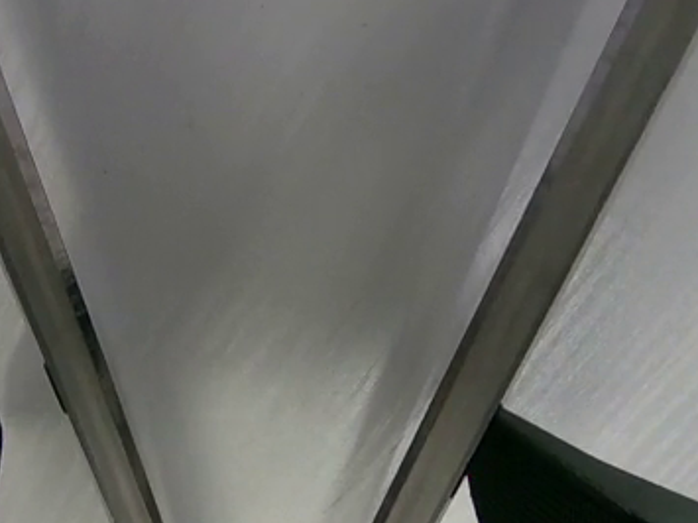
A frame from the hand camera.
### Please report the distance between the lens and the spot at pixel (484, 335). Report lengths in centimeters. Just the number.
14.8

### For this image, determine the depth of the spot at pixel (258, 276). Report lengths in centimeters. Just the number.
13.9

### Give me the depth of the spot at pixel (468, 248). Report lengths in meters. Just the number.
0.141

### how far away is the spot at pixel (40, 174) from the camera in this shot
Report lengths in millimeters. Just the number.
128

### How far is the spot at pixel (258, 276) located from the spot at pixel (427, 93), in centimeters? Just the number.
4.2

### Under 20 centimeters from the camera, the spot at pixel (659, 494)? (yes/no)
Yes

